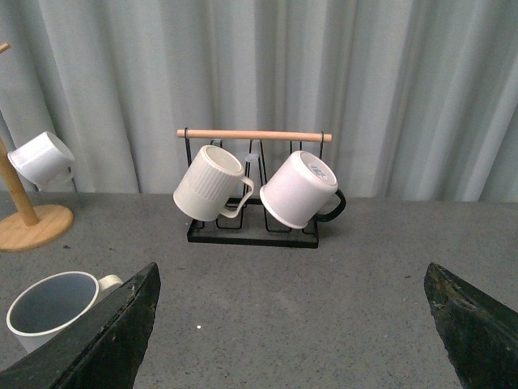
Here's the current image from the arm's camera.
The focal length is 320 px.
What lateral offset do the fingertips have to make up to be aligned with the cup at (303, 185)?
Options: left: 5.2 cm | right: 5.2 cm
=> right: 5.2 cm
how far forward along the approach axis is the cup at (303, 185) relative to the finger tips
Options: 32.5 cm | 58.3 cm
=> 32.5 cm
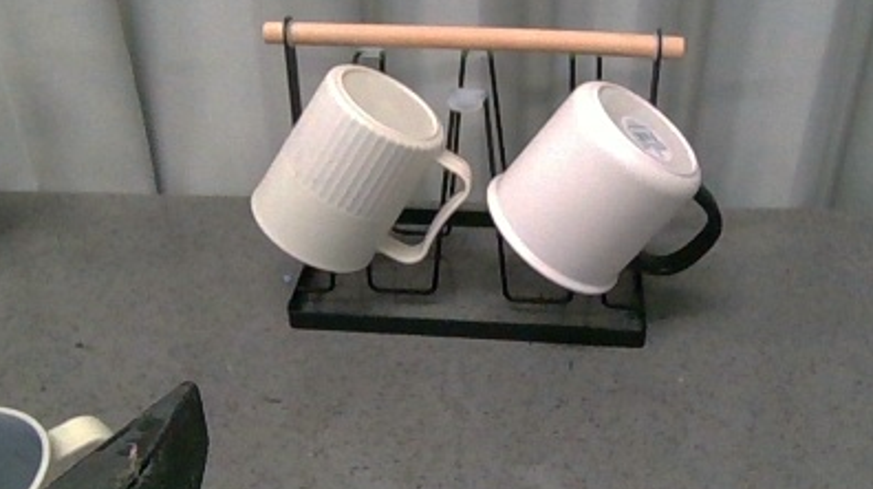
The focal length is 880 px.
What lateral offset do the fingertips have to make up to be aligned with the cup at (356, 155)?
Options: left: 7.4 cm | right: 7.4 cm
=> left: 7.4 cm
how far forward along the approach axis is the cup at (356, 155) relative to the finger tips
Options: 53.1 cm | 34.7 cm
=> 34.7 cm
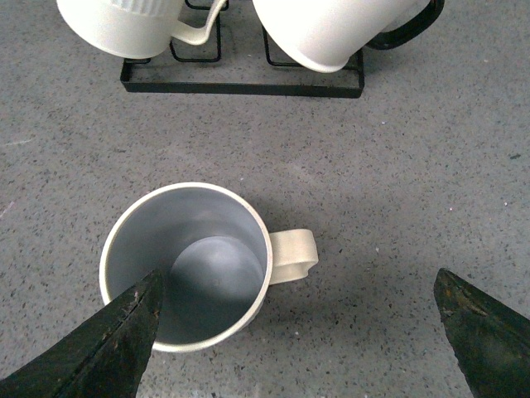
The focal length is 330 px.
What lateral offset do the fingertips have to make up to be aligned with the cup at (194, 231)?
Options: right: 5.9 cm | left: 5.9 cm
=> left: 5.9 cm
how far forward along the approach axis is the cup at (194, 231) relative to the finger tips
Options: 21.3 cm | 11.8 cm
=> 11.8 cm
